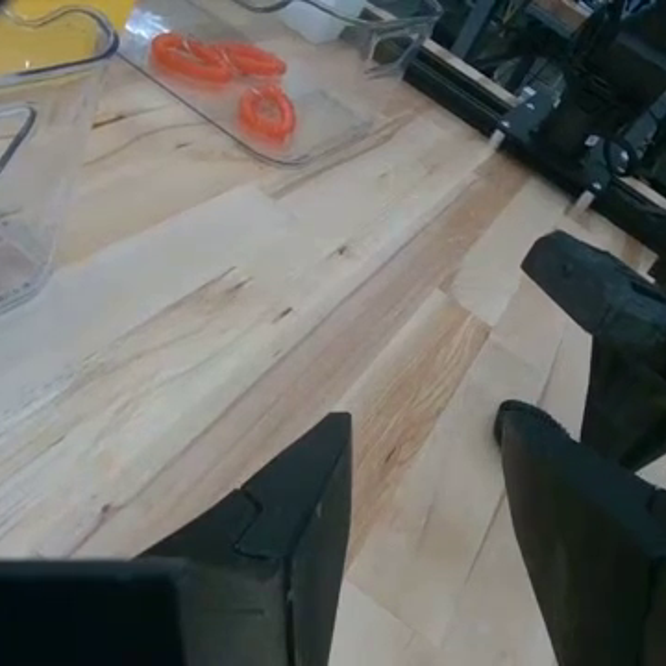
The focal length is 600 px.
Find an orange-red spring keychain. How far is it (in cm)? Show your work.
Location: (265, 110)
Endpoints: (239, 112), (293, 112)
Size in the image = 293 - 239 = 54 px
Real size: about 4.0 cm
Distance = focal length * real size / size in the image = 600 * 4.0 / 54 = 44.4 cm
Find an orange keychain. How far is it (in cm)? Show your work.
Location: (185, 58)
Endpoints: (152, 48), (229, 68)
Size in the image = sqrt((229 - 152)^2 + (68 - 48)^2) = 80 px
Real size: about 5.6 cm
Distance = focal length * real size / size in the image = 600 * 5.6 / 80 = 42.0 cm
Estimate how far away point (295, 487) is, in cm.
7.5
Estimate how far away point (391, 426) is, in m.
0.291
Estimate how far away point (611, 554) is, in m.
0.068
